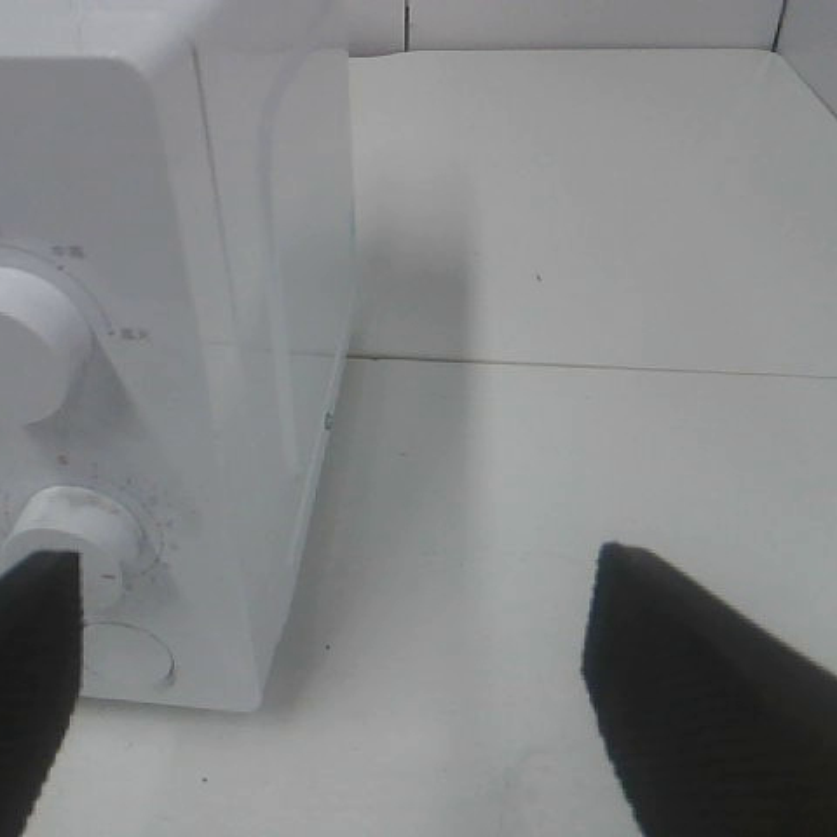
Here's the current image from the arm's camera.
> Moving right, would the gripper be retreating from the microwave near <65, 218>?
Yes
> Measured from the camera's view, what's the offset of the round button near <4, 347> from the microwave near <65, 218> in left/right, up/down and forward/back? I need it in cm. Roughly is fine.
2cm left; 3cm down; 0cm forward
